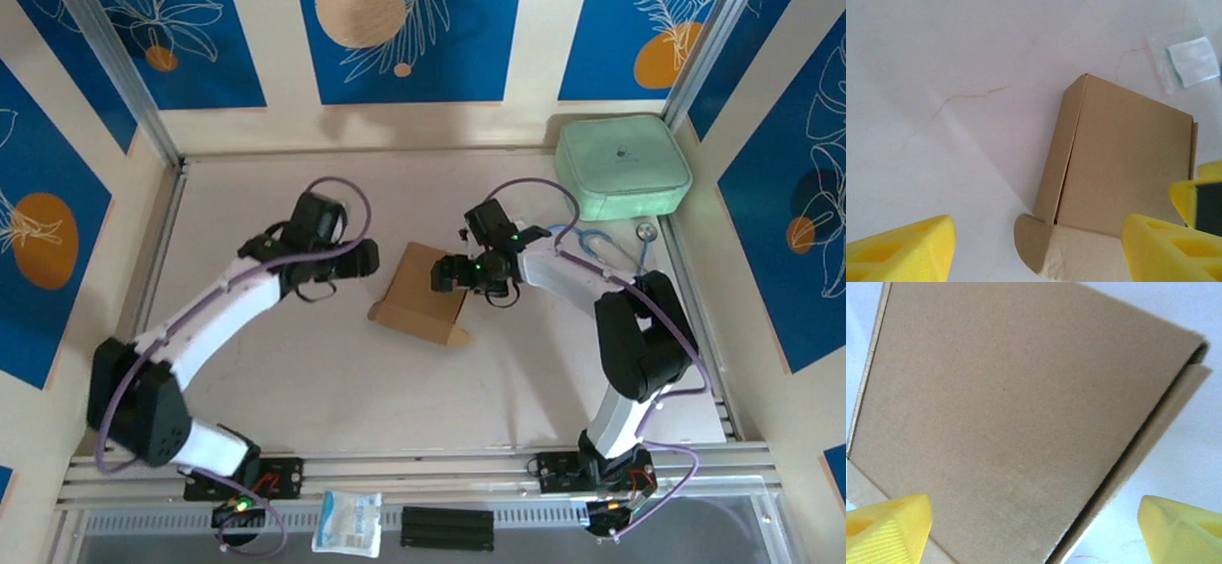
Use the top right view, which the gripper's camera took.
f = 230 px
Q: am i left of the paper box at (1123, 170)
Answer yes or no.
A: yes
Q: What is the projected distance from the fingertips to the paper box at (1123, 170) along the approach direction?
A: 12.6 centimetres
